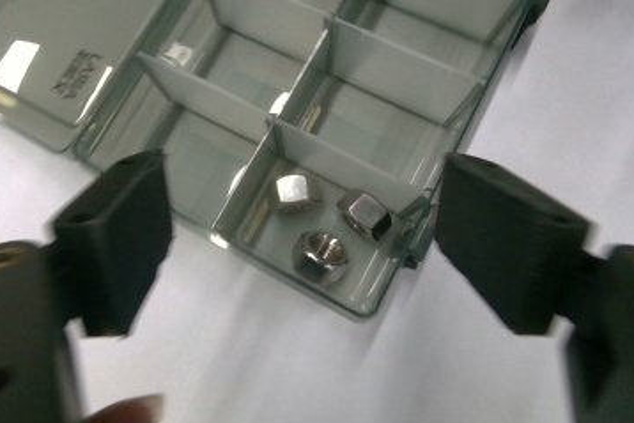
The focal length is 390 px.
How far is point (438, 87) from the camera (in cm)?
15.6
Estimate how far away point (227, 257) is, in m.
0.179
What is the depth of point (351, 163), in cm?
14.5
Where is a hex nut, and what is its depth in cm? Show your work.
Position in the image: (298, 190)
Edges: (278, 196), (320, 188)
Span in the image = sqrt((320 - 278)^2 + (196 - 188)^2) = 43 px
True span ≈ 2.0 cm
Distance from the camera = focal length * true span / span in the image = 390 * 2.0 / 43 = 18.1 cm
